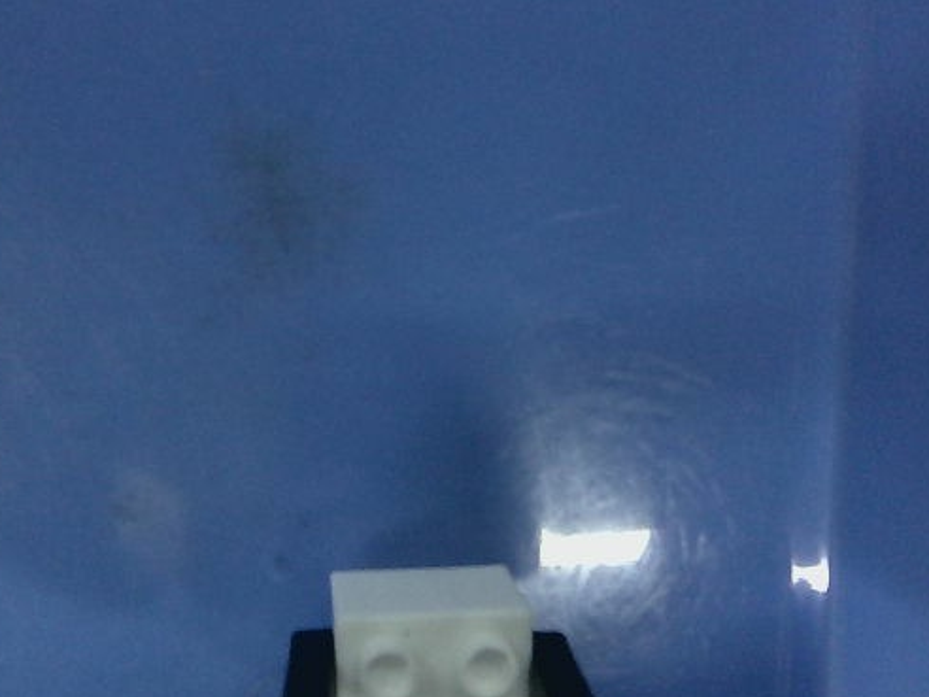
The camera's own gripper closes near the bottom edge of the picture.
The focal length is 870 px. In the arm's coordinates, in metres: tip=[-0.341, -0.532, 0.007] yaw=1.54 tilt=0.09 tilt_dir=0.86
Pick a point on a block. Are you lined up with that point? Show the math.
Block: at (433, 643)
Spot straight below the gripper: (437, 675)
Error right in the picture ≈ -0.003 m
Error up in the picture ≈ 0.016 m
Picture right, in the arm's axes = (cos(yaw), sin(yaw)) = (cos(1.54), sin(1.54)) = (0.031, 1.000)
Picture up, in the arm's axes = (-sin(yaw), cos(yaw)) = (-1.000, 0.031)
Move = error right × picture right + error up × picture up = -0.003 × (0.031, 1.000) + 0.016 × (-1.000, 0.031) = (-0.016, -0.003) m
Goal = tip + move = (-0.341, -0.532) + (-0.016, -0.003) = (-0.357, -0.535) m
Distance to move = √((-0.016)² + (-0.003)²) = 0.016 m
Lined up (within 0.02 m)? 0.016 < 0.02, so yes
